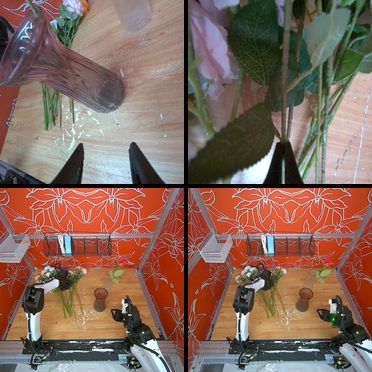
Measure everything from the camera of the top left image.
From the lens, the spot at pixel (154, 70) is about 220mm away.
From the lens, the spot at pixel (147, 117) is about 207mm away.
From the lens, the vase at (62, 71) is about 147mm away.
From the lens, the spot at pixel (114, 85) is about 222mm away.
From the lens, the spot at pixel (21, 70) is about 109mm away.
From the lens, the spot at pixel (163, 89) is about 200mm away.
